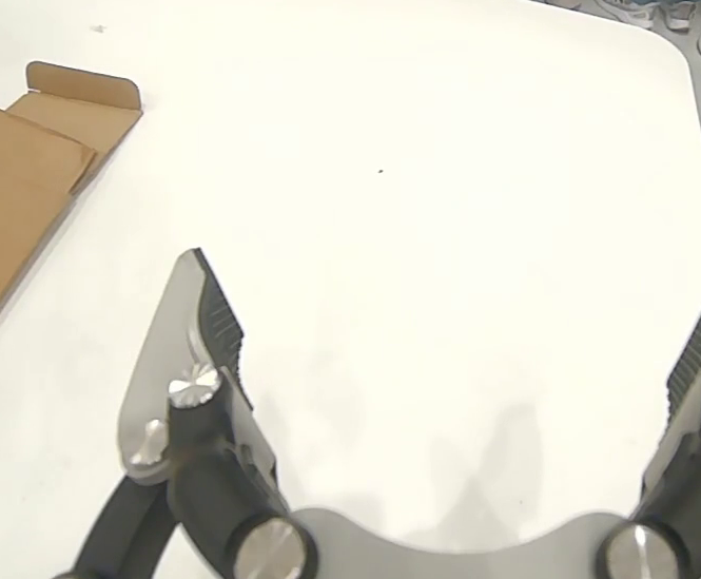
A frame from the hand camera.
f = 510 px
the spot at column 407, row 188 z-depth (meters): 0.316
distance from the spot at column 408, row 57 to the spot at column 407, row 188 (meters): 0.138
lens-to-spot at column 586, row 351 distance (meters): 0.259
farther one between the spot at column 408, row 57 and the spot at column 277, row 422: spot at column 408, row 57
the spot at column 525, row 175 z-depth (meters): 0.321
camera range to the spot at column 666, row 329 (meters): 0.262
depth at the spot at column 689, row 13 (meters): 1.398
